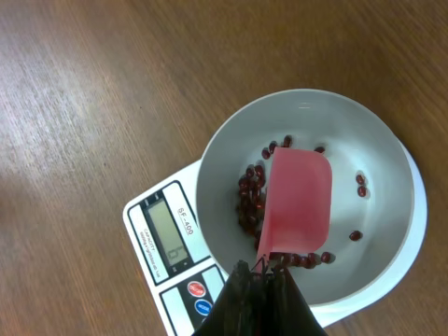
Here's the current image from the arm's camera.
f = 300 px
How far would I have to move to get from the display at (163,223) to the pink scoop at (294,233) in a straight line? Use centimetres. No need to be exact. 15 centimetres
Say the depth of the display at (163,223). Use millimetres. 244 millimetres
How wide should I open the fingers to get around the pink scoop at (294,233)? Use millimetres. 29 millimetres
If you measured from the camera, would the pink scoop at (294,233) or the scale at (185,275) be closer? The pink scoop
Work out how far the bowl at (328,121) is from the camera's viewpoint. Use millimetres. 195 millimetres
